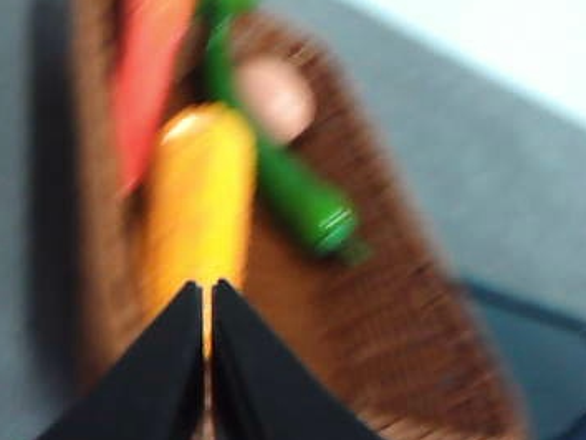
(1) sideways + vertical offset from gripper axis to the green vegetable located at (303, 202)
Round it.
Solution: Right 5 centimetres; down 11 centimetres
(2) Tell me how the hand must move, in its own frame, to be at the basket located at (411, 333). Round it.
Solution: Right 9 centimetres; down 15 centimetres; forward 19 centimetres
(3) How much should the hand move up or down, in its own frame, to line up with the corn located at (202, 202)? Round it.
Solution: Down 7 centimetres
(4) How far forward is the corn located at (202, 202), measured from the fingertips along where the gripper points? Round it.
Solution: 17 centimetres
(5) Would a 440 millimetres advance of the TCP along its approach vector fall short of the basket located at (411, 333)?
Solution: No
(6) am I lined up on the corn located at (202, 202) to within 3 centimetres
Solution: No
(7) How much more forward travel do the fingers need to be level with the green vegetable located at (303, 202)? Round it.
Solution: 25 centimetres
